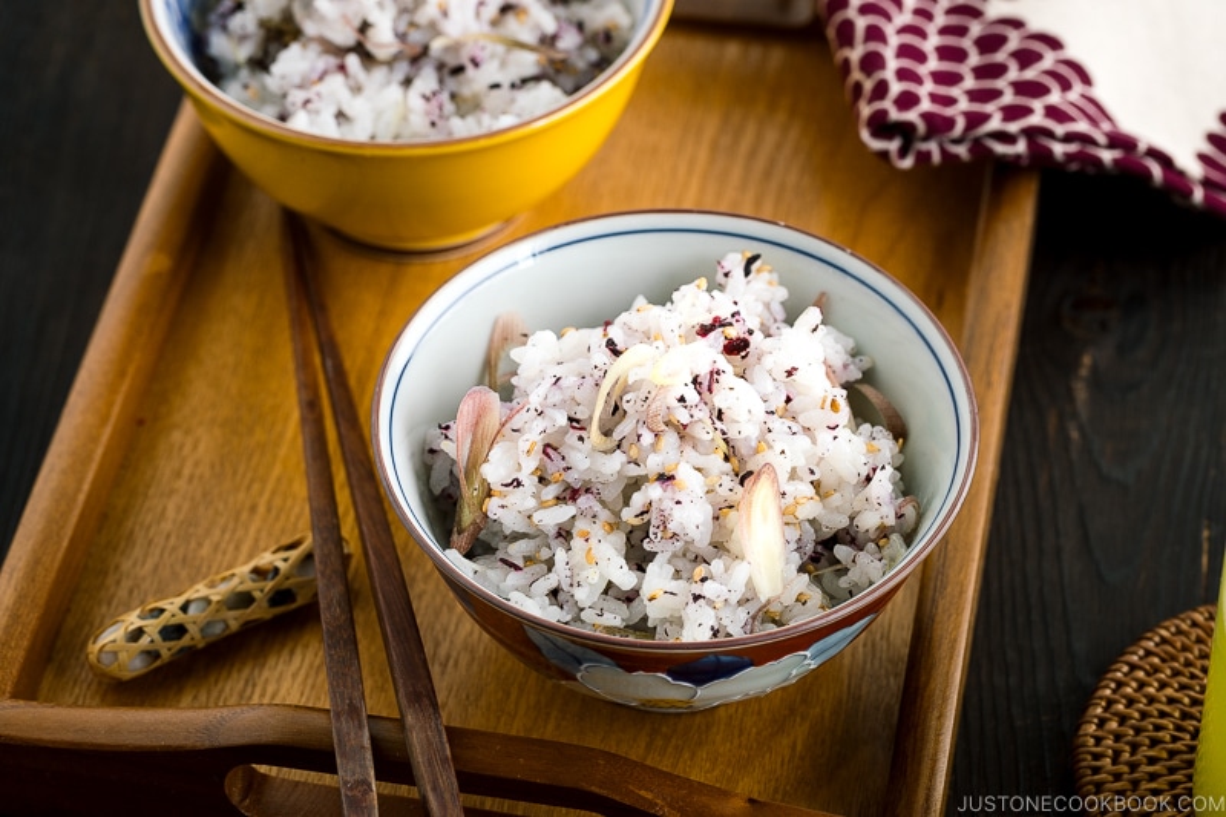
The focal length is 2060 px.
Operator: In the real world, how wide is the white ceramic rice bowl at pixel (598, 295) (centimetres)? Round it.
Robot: 12
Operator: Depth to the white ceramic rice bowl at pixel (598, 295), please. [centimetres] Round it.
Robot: 43
